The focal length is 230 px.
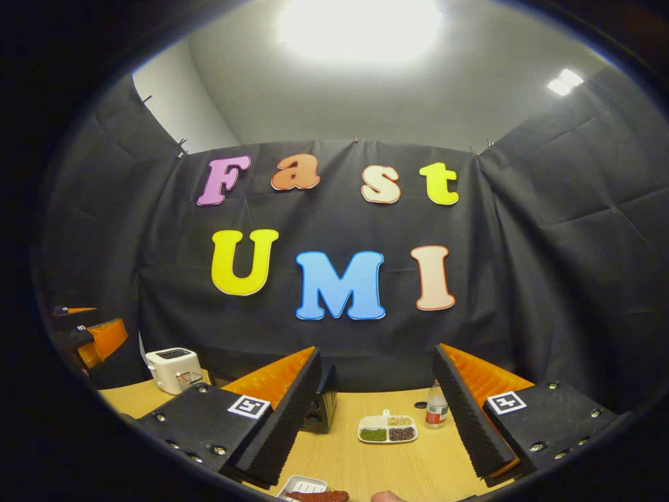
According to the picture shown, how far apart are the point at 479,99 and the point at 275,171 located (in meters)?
1.82

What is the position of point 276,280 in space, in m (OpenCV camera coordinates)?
(-0.230, 0.128, 0.850)

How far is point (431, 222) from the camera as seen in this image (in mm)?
874

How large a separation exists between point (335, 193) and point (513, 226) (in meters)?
0.79

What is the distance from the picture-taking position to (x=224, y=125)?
6.768 ft

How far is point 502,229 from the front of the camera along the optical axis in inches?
29.99

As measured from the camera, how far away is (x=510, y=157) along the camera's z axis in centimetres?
73.6

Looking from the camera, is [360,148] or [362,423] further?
[360,148]

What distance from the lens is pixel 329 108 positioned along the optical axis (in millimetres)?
1891

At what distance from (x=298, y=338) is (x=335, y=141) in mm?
1075

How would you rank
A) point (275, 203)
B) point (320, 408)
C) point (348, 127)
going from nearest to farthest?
point (320, 408)
point (275, 203)
point (348, 127)

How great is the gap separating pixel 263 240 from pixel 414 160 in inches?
33.55

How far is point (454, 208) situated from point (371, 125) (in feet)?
5.74

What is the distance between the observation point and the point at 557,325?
1.443 ft

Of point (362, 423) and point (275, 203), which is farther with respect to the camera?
point (275, 203)

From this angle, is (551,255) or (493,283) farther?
(493,283)

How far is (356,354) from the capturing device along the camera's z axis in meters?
0.73

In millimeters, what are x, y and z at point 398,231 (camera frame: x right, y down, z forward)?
(254, -88, 869)

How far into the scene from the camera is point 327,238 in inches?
34.78

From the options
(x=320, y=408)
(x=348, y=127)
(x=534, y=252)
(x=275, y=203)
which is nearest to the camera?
(x=320, y=408)

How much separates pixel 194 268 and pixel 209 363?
49.2 centimetres

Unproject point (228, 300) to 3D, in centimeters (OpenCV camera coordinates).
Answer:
(-45.3, 22.5, 84.5)

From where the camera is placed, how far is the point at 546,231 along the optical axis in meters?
0.54
